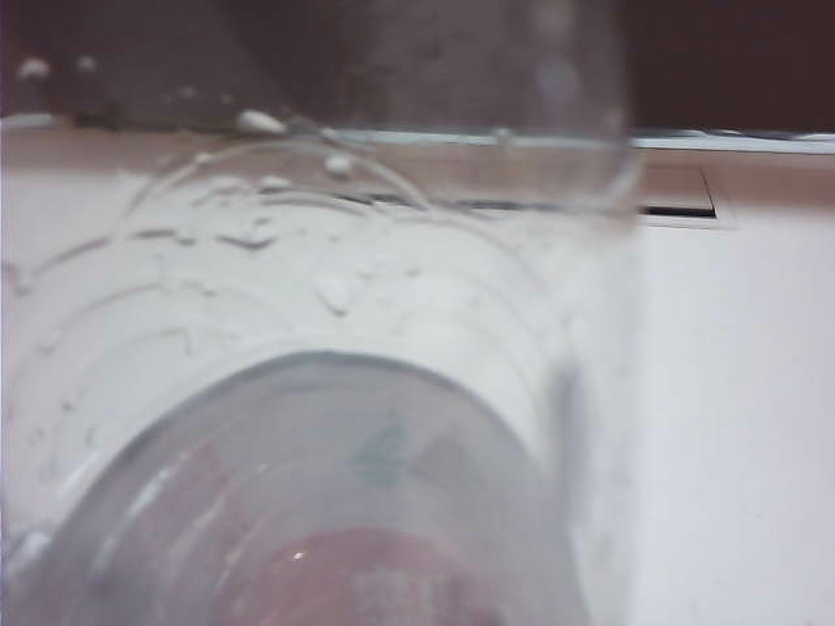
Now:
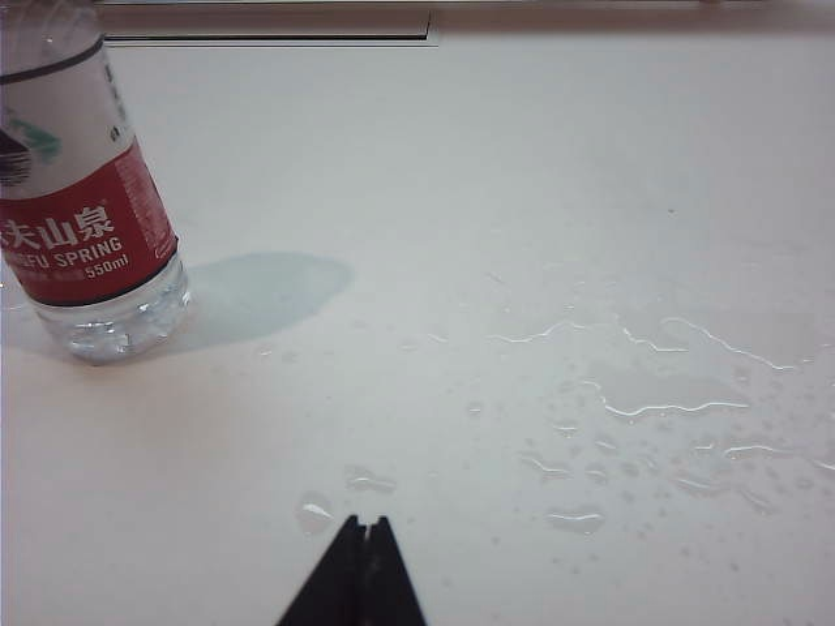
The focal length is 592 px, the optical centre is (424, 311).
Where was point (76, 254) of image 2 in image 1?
out of view
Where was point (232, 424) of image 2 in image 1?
out of view
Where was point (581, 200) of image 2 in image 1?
out of view
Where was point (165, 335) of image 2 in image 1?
out of view
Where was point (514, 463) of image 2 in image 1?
out of view
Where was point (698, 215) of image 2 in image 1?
out of view
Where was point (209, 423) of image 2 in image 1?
out of view
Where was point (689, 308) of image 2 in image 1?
out of view
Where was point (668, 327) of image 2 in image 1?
out of view
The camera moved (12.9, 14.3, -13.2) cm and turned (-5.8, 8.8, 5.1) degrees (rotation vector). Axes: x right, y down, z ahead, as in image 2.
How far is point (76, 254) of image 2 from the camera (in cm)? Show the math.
In image 1: out of view, so can't triangulate
Depth ≈ 22.6 cm
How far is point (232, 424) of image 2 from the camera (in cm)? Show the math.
In image 1: out of view, so can't triangulate
Depth ≈ 24.2 cm
